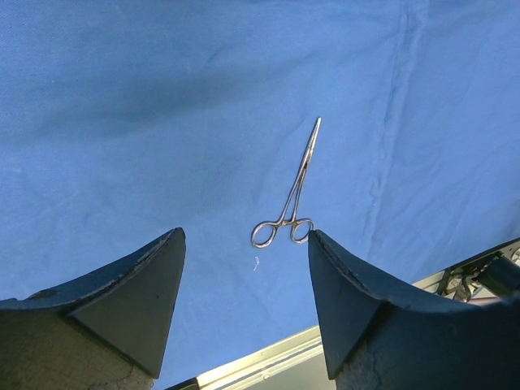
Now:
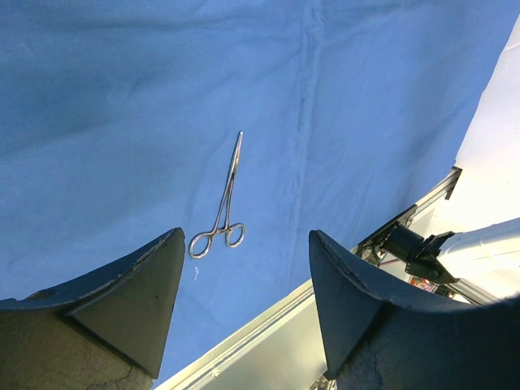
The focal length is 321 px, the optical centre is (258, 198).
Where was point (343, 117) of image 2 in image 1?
[441, 115]
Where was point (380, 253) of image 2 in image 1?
[473, 287]
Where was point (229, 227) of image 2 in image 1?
[296, 220]
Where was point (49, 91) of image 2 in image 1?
[135, 54]
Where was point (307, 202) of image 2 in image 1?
[387, 209]
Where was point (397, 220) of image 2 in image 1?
[500, 250]
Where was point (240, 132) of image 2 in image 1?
[319, 118]
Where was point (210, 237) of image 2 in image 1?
[274, 228]
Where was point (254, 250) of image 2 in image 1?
hidden
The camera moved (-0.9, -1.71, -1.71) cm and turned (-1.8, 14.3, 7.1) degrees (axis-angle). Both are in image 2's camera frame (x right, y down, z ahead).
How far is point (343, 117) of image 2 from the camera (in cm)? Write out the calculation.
In image 1: (441, 115)
Lens distortion: small
Corrected for the turn = (441, 115) rotated by (1.8, -14.3, -7.1) degrees = (337, 97)
Parallax in y = 97 − 117 = -20 px
Pixels from centre = 97 − 198 = -101 px
Depth = (focal length × move down − pixels from centre × move ahead) / parallax = (321 × (-1.71) − (-101) × (-1.71)) / (-20) = (-548.91 − 172.71) / (-20) = -721.62 / (-20) = 36.1 cm
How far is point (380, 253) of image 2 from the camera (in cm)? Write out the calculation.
In image 1: (473, 287)
Lens distortion: small
Corrected for the turn = (473, 287) rotated by (1.8, -14.3, -7.1) degrees = (378, 247)
Parallax in y = 247 − 253 = -6 px, too small to triangulate
Depth by eye ≈ 65.0 cm
